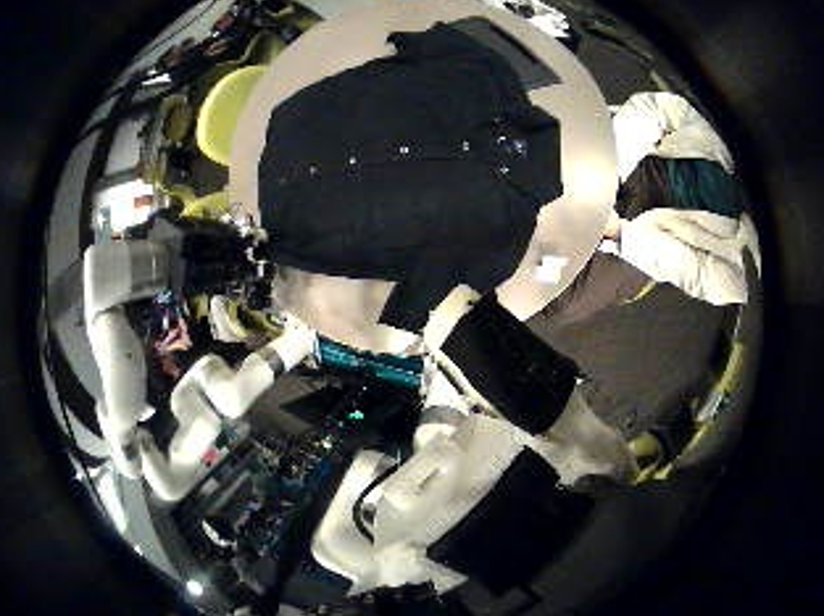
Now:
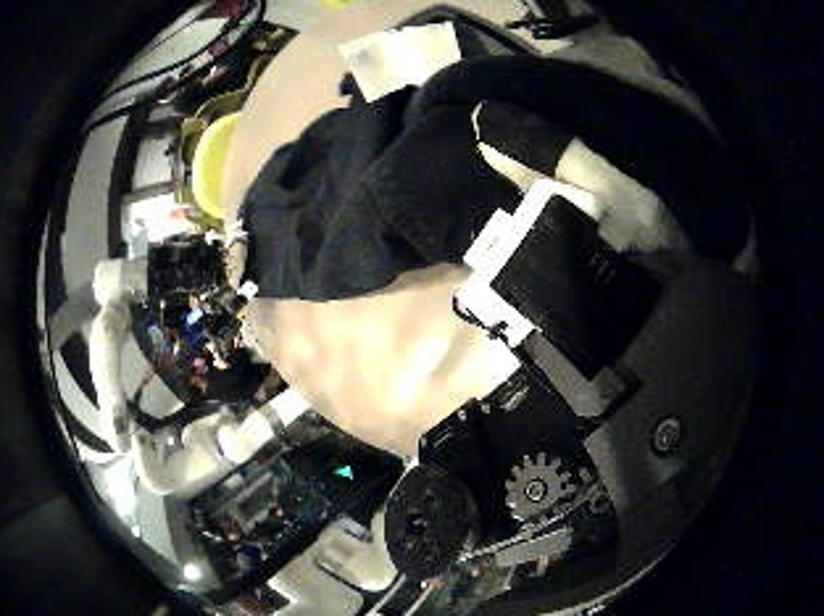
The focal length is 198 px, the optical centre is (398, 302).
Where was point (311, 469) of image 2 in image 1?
[321, 415]
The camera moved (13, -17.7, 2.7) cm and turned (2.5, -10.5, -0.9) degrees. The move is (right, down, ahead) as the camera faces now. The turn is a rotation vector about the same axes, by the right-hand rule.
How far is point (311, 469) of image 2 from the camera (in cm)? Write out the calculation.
Match in image 1: (321, 415)
Lens distortion: too large to triangulate
Depth by eye ~ 42.7 cm
